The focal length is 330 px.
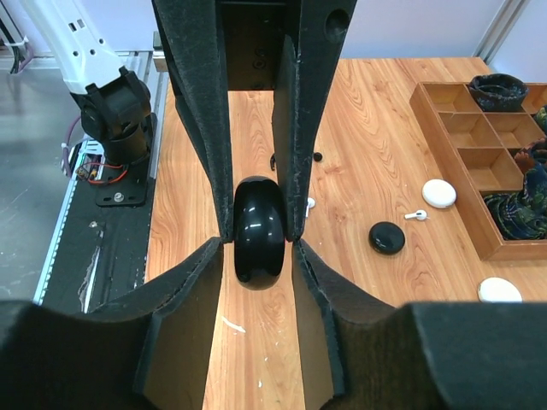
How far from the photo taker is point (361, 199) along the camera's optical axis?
1.689 ft

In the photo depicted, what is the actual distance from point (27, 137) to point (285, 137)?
0.600 meters

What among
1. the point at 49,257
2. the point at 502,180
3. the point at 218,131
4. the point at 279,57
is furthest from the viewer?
the point at 502,180

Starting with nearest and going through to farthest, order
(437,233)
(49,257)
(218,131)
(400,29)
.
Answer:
(218,131)
(49,257)
(437,233)
(400,29)

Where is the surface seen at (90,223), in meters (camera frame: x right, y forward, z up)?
(-0.253, 0.463, -0.029)

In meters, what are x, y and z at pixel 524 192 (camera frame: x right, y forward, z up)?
(0.338, 0.438, 0.014)

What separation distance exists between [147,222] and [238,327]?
0.198 metres

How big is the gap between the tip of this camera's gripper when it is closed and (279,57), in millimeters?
86

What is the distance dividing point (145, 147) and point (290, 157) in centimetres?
45.4

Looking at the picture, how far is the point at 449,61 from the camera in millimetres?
755

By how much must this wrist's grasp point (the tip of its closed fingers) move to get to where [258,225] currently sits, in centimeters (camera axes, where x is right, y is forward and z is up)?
(0.2, -2.5, 1.1)

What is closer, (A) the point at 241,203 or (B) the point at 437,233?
(A) the point at 241,203

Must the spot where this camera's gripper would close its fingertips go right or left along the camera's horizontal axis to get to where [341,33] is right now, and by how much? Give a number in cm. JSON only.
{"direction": "right", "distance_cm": 3.0}

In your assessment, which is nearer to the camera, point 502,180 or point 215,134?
point 215,134

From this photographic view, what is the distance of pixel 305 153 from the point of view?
4.79 inches

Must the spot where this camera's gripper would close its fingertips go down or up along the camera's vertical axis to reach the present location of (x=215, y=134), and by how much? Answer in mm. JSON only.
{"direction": "up", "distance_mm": 43}

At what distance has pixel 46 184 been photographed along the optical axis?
1.637ft

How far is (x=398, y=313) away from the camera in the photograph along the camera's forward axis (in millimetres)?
36

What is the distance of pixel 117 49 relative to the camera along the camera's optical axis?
709mm

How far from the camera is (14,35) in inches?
25.27

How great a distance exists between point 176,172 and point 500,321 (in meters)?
0.527

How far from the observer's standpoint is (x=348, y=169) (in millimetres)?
549

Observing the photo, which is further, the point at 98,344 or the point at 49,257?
the point at 49,257

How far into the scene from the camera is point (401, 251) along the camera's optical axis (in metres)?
0.465

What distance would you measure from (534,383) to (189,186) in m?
0.509

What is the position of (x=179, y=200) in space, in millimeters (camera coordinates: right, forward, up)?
(-136, 498, 4)

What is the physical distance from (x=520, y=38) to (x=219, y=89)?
34.12 inches
